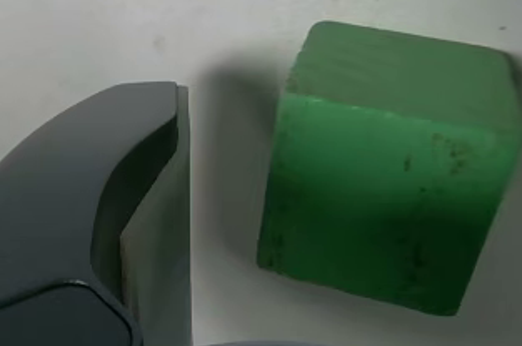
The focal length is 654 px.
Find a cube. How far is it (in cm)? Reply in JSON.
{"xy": [391, 165], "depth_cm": 10.3}
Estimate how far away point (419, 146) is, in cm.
10.0
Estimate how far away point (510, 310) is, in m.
0.16
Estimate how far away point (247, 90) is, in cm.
15.0
